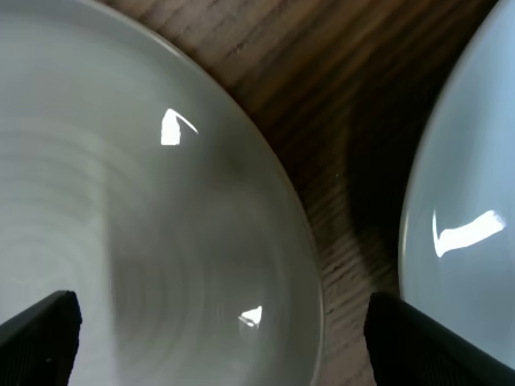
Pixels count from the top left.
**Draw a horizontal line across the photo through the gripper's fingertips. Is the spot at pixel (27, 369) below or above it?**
below

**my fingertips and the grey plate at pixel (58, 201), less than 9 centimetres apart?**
yep

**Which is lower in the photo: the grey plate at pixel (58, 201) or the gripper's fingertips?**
the gripper's fingertips

